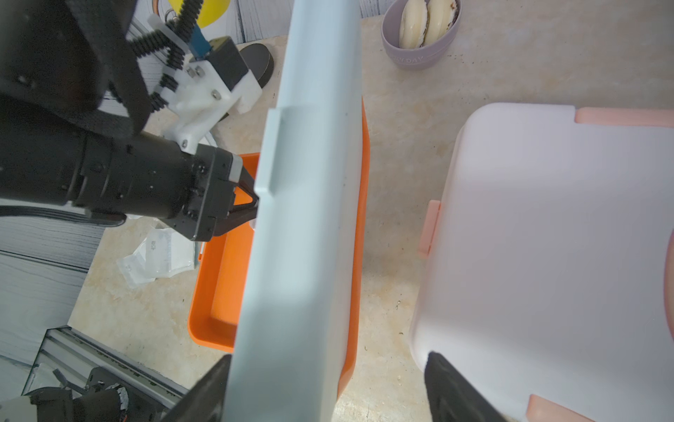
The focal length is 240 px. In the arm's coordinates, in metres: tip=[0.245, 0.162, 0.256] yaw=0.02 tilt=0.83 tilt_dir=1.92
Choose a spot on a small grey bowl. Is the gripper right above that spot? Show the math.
Small grey bowl: pixel (413, 59)
Where the gripper would land: (395, 319)
Gap right in the picture ~ 0.057 m
Gap up in the picture ~ 0.348 m
Picture right, in the arm's axes = (cos(yaw), sin(yaw)) = (cos(0.02), sin(0.02)) = (1.000, 0.020)
Picture up, in the arm's axes = (-sin(yaw), cos(yaw)) = (-0.020, 1.000)
Move = gap right * picture right + gap up * picture up = 0.057 * (1.000, 0.020) + 0.348 * (-0.020, 1.000) = (0.050, 0.349) m
Target = tip + move = (0.245, 0.162) + (0.050, 0.349) = (0.295, 0.511) m
Length of the move = sqrt(0.050**2 + 0.349**2) = 0.353 m
Lined up (within 0.02 m)? 0.353 >= 0.02, so no
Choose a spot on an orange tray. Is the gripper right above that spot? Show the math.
Orange tray: pixel (223, 270)
Where the gripper would land: (395, 319)
Gap right in the picture ~ -0.210 m
Gap up in the picture ~ 0.057 m
Picture right, in the arm's axes = (cos(yaw), sin(yaw)) = (cos(0.02), sin(0.02)) = (1.000, 0.020)
Picture up, in the arm's axes = (-sin(yaw), cos(yaw)) = (-0.020, 1.000)
Move = gap right * picture right + gap up * picture up = -0.210 * (1.000, 0.020) + 0.057 * (-0.020, 1.000) = (-0.211, 0.053) m
Target = tip + move = (0.245, 0.162) + (-0.211, 0.053) = (0.034, 0.215) m
Length of the move = sqrt((-0.211)**2 + 0.053**2) = 0.218 m
Lined up (within 0.02 m)? 0.218 >= 0.02, so no
